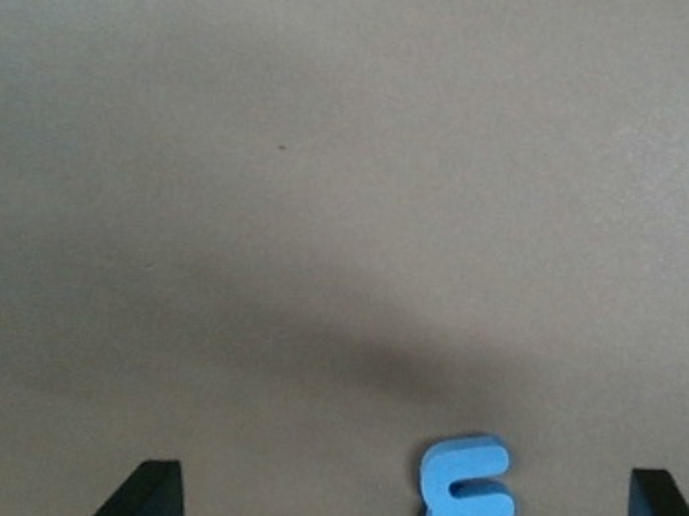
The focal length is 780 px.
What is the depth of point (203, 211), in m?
0.203
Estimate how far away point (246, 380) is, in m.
0.208
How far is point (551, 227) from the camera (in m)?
0.208
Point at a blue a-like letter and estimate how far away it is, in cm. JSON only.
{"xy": [471, 506], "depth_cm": 20.7}
